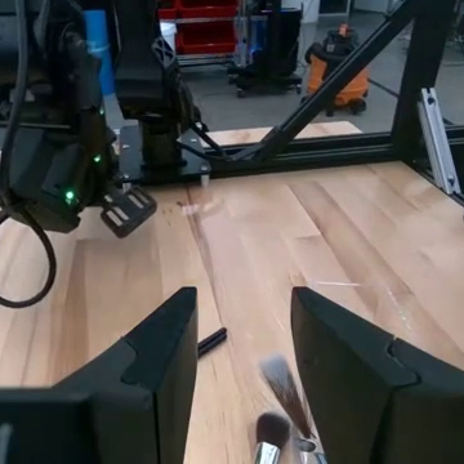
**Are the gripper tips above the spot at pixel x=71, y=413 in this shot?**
Yes.

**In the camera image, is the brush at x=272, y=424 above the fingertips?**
No.

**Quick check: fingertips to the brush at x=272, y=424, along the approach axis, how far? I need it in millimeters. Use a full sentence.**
The approach-axis offset between the TCP and the brush at x=272, y=424 is 122 millimeters.

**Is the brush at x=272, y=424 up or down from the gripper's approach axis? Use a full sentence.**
To aim directly at the brush at x=272, y=424, the end effector must shift, in its own frame, down.

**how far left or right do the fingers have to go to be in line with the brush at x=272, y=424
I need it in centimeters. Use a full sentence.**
Measured sideways from the fingers, the position of the brush at x=272, y=424 is 3.2 centimeters to the right.

